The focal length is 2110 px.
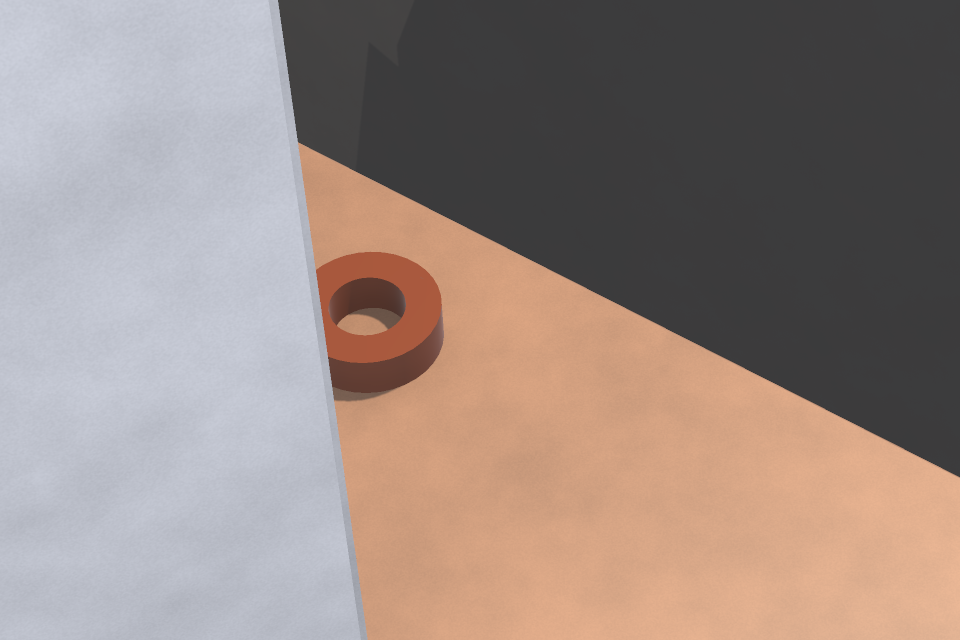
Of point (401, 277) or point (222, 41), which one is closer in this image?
point (222, 41)

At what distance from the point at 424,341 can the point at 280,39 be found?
0.41 meters

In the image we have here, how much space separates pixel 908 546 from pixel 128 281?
421 mm

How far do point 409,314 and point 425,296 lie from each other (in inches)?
0.46

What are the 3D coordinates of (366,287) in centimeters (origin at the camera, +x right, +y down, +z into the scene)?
(-4.8, -1.4, 88.5)

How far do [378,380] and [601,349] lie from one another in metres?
0.09

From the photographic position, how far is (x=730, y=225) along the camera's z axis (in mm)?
1357

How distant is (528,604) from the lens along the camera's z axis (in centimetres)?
79.3

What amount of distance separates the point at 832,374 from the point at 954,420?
0.291 ft

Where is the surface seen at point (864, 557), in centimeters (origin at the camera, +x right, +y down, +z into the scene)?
(14.6, 9.0, 80.1)

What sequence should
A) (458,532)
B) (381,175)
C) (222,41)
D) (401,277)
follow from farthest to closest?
1. (381,175)
2. (401,277)
3. (458,532)
4. (222,41)

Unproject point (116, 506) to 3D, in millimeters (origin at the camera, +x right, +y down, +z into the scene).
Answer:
(-91, 46, 526)

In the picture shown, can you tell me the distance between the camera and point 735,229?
1357 millimetres

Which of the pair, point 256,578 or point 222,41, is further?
point 256,578

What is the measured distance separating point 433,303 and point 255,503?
0.33 metres

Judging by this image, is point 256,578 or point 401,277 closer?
point 256,578

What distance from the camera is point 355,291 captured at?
886 mm

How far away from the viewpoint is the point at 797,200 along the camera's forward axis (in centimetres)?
130.2

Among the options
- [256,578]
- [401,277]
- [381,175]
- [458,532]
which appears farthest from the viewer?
[381,175]

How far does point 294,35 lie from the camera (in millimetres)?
1523

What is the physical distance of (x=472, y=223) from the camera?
1.54 meters

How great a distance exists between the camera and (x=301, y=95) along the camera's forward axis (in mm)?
1567

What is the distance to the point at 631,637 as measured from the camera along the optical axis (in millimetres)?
782
